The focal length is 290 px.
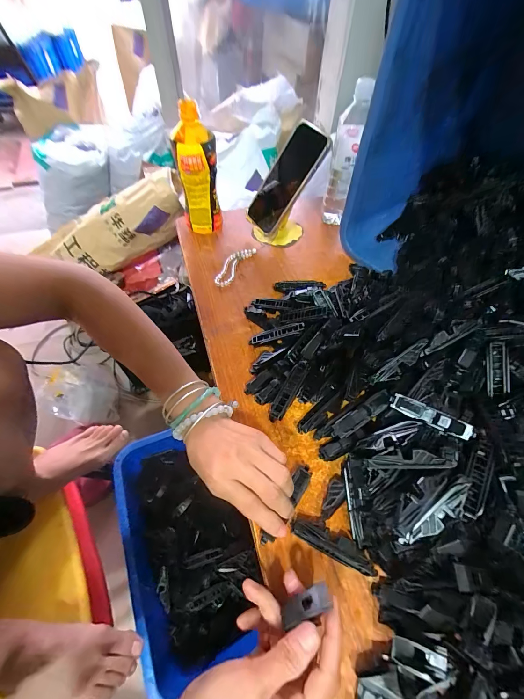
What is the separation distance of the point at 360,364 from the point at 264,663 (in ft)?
0.903

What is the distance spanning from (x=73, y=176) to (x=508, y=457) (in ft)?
4.752

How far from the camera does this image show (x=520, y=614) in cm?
22.7

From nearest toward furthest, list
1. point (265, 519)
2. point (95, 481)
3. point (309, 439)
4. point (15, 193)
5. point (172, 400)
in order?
point (265, 519) → point (172, 400) → point (309, 439) → point (95, 481) → point (15, 193)

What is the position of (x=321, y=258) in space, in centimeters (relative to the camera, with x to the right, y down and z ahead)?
(10.7, -16.4, 52.2)

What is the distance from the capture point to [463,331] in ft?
1.123

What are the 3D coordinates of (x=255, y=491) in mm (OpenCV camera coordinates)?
(-5, 122, 248)

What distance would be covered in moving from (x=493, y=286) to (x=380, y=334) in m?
0.191

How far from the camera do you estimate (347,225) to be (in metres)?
0.505

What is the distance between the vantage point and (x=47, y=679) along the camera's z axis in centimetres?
33.2

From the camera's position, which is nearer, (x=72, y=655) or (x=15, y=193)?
(x=72, y=655)

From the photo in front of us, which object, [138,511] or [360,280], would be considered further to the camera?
[138,511]

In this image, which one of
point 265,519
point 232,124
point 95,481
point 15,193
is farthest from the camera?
point 15,193

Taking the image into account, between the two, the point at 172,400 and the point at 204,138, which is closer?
the point at 172,400

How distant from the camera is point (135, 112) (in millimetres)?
1138

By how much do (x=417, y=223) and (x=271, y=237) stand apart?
0.952 ft

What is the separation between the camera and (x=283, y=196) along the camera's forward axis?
58.7cm

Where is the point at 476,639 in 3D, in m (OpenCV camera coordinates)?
(0.164, 0.222, 0.221)

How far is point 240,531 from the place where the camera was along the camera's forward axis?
1.990 feet

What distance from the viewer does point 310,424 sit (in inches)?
12.98

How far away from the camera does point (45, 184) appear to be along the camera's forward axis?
1.114 meters

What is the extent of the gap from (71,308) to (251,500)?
24.9cm

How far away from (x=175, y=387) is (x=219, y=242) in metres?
0.338
